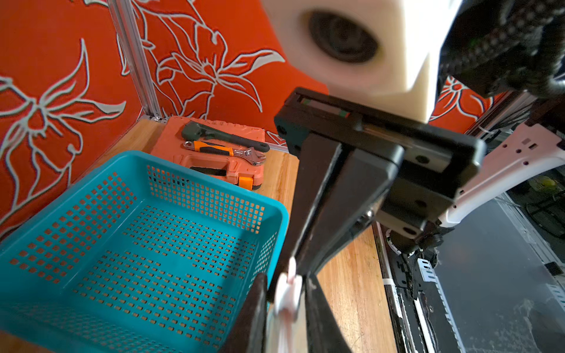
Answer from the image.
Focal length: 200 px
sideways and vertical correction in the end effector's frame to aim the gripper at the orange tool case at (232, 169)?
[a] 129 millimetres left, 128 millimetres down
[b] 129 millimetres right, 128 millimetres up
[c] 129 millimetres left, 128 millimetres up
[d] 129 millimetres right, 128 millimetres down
a
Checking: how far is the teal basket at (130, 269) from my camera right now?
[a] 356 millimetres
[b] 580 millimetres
a
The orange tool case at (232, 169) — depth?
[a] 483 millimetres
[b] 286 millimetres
a
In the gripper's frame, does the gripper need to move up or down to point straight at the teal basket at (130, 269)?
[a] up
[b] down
b
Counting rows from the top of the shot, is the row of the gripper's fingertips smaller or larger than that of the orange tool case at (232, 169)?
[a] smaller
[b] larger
b
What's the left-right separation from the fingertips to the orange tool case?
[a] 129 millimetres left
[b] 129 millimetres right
a
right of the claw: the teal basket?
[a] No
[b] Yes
a
